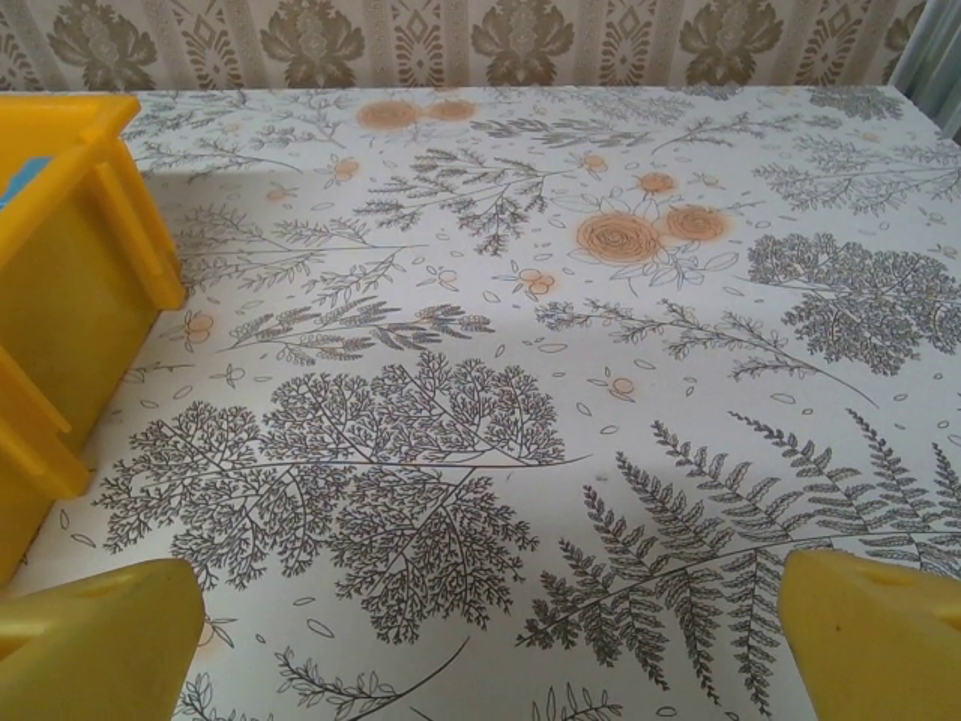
What translation of the gripper, in its own frame, lands the fingertips on the yellow plastic bin @ [87, 262]? -> Left 13.6 cm / up 1.8 cm / forward 12.6 cm
